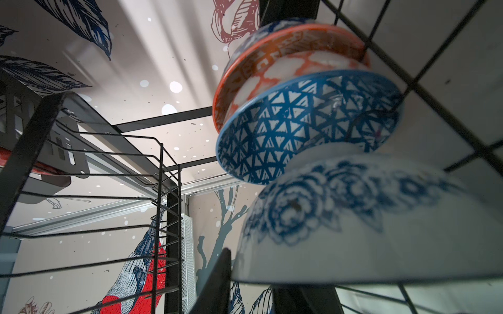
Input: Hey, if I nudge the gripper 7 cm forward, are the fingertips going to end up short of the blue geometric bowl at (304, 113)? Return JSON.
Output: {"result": true}
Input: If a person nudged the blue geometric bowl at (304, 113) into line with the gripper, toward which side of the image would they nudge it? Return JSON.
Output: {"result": "left"}
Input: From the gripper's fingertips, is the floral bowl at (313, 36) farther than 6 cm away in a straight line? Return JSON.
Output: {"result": true}
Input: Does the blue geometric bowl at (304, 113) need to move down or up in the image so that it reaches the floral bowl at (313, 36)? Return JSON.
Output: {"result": "up"}
